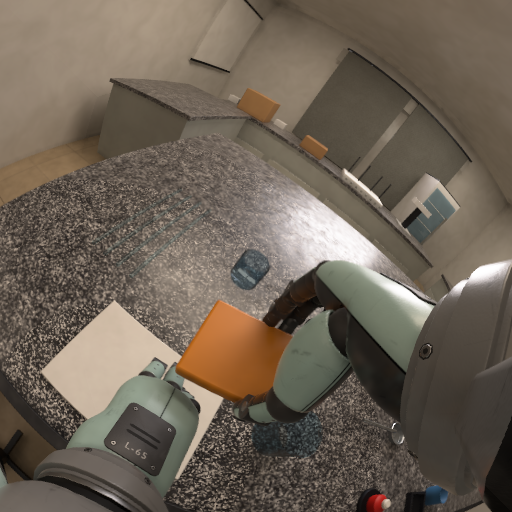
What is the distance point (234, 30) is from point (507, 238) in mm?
6645

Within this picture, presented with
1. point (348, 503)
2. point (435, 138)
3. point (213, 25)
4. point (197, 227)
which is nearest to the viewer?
point (348, 503)

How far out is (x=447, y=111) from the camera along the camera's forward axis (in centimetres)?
276.6

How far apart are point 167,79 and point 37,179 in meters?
2.39

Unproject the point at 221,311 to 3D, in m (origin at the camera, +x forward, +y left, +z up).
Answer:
(0.191, 0.029, -0.046)

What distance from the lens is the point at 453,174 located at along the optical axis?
332.9 cm

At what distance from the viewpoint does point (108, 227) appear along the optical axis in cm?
60.2

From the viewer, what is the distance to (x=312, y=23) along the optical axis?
9.398ft

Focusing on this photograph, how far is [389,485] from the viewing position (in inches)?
16.59

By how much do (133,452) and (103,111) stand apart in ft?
10.84

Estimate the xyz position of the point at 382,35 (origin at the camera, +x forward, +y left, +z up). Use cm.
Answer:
(204.8, -191.3, 333.4)

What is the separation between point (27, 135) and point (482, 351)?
2.89 meters

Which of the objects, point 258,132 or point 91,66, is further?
point 258,132

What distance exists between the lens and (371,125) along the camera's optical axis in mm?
3524

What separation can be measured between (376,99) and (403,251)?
2.78 m

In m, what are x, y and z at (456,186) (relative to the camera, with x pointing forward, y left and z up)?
(3.579, -4.284, 1.485)

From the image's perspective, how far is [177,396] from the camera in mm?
142

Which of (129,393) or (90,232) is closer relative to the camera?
(129,393)

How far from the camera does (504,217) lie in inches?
122.57

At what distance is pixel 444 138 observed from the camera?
10.062 feet

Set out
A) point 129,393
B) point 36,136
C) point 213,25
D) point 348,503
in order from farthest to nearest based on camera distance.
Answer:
point 213,25 → point 36,136 → point 348,503 → point 129,393

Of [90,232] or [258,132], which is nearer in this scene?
[90,232]

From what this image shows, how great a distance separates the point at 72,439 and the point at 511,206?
6685 mm
